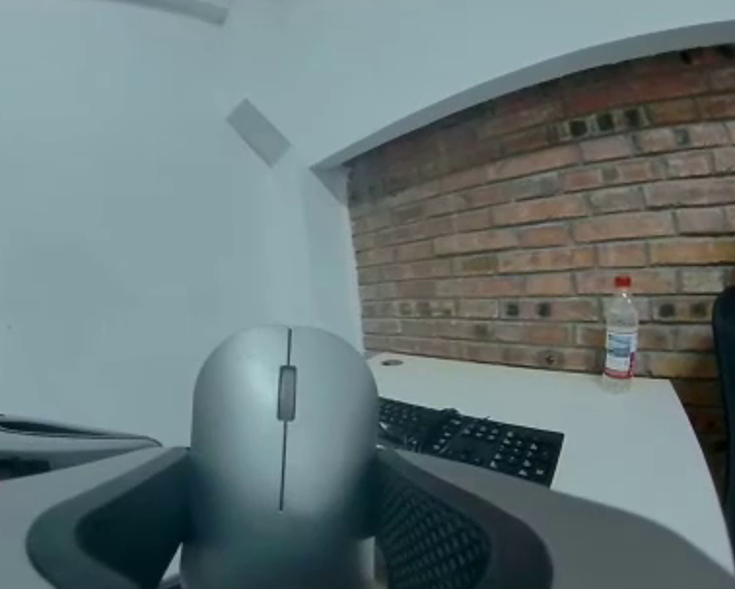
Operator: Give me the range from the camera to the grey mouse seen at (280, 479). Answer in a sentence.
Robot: The z-distance from the camera to the grey mouse seen at (280, 479) is 7.2 cm.
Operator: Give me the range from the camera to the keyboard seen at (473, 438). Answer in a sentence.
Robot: The z-distance from the camera to the keyboard seen at (473, 438) is 41.4 cm.
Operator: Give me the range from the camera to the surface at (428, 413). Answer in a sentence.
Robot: The z-distance from the camera to the surface at (428, 413) is 50.5 cm.
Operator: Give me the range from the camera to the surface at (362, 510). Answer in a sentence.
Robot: The z-distance from the camera to the surface at (362, 510) is 8.2 cm.
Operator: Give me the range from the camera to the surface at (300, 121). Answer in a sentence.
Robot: The z-distance from the camera to the surface at (300, 121) is 88.4 cm.
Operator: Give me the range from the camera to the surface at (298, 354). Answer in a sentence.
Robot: The z-distance from the camera to the surface at (298, 354) is 9.1 cm.
